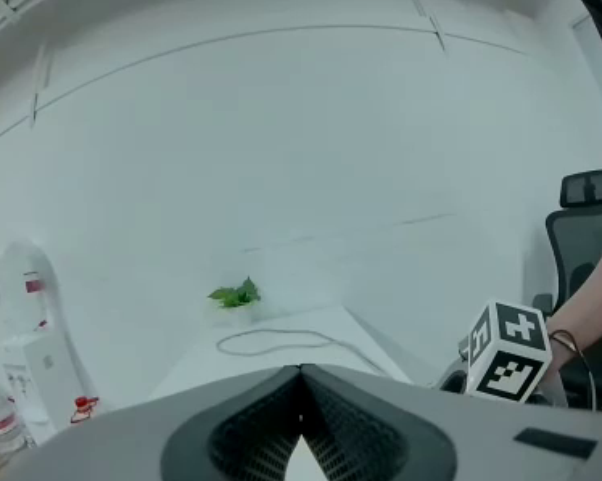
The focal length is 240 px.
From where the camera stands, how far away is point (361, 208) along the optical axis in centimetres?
107.8

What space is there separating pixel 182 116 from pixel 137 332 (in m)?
1.066

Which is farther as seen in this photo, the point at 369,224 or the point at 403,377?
the point at 369,224

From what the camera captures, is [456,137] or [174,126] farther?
[456,137]

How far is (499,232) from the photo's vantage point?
1.137 metres

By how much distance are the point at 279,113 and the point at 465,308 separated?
1.350 meters

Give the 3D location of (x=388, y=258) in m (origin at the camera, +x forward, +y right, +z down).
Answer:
(1.084, 0.404, 0.080)

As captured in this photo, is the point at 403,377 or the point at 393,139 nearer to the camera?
the point at 403,377

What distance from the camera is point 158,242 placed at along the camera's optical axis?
101.0 centimetres

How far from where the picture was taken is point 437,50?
44.43 inches

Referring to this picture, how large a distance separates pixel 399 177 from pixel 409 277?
0.474m

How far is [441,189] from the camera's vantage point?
1110 millimetres

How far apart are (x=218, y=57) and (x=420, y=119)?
1074 millimetres

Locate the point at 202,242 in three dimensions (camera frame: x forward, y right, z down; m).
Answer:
(1.025, -0.437, 0.005)

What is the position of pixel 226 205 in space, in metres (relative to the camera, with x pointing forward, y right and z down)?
(1.035, -0.328, -0.158)

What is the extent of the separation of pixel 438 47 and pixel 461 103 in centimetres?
39.2

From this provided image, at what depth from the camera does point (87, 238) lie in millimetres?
981

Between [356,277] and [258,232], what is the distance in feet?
1.578

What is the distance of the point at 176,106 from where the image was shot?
102.2 cm

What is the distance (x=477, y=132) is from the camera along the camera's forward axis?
1.134 m

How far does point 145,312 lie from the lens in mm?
1000
